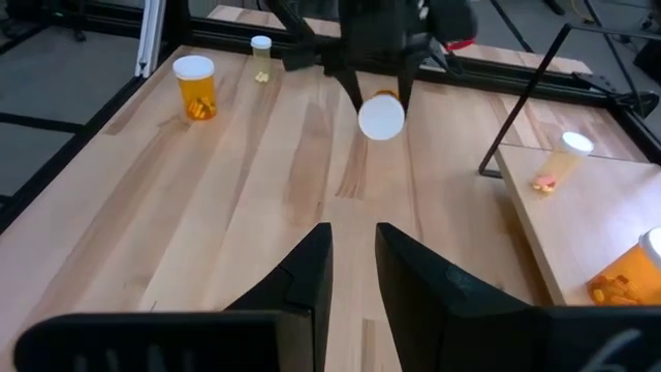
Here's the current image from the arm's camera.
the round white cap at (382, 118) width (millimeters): 45
